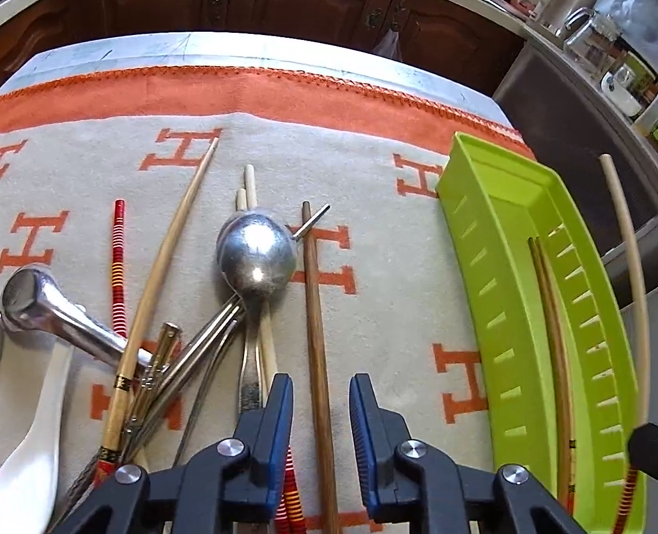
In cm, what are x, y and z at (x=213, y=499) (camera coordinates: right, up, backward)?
(-2.4, -4.9, -5.6)

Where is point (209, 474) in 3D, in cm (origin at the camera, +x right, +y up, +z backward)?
(-2.8, -4.8, -6.4)

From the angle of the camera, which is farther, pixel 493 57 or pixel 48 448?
pixel 493 57

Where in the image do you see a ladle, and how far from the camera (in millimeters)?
(44,307), 108 millimeters

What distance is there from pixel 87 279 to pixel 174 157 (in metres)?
0.098

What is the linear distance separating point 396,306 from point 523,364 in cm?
7.6

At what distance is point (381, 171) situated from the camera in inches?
9.22

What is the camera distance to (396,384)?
0.157 meters

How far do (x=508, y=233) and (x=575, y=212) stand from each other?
6.5 cm

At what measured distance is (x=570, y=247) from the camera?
0.220 m

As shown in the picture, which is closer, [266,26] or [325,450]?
[325,450]

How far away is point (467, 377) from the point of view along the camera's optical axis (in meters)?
0.169

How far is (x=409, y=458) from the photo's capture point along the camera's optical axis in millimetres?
70

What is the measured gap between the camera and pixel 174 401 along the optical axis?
0.125 meters

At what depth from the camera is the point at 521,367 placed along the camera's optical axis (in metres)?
0.141

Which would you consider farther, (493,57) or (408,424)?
(493,57)

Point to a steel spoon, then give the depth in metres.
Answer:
[257, 258], 0.153 metres

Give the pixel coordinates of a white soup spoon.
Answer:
[29,470]

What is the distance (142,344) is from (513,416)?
0.608ft

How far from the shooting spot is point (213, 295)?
6.16 inches

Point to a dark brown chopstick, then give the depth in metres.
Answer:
(317, 335), 0.157 metres
